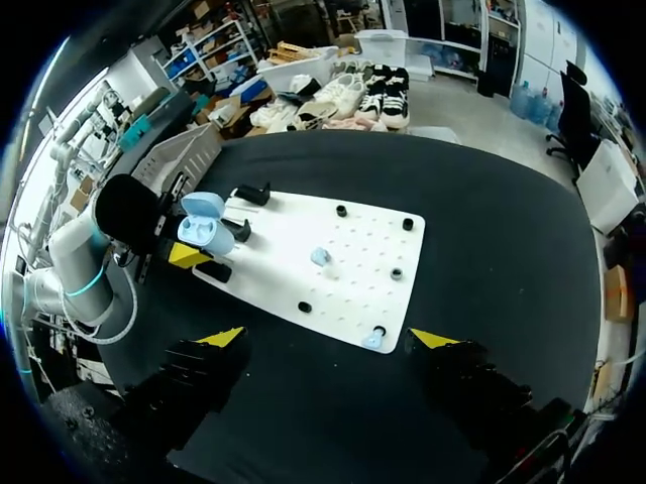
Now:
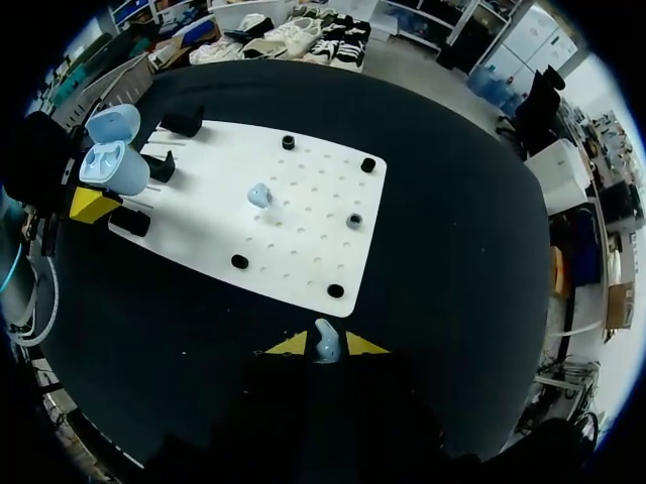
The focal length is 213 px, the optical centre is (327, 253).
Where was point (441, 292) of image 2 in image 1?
[478, 332]
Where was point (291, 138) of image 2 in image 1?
[343, 207]
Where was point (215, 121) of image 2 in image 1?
[280, 192]
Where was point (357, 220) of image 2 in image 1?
[399, 273]
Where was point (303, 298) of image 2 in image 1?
[354, 337]
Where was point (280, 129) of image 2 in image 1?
[334, 198]
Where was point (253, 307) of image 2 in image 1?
[313, 343]
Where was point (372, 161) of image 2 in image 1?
[411, 221]
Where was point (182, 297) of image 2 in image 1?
[255, 332]
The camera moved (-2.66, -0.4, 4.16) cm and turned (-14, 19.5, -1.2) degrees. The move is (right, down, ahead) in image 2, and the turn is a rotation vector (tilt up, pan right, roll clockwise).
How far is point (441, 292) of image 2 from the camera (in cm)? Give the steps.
Same point in image 1: (478, 332)
Lens distortion: too large to triangulate
Depth by eye ≈ 19.3 cm
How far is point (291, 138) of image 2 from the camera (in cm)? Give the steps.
Same point in image 1: (343, 207)
Lens distortion: too large to triangulate
Depth by eye ≈ 18.1 cm
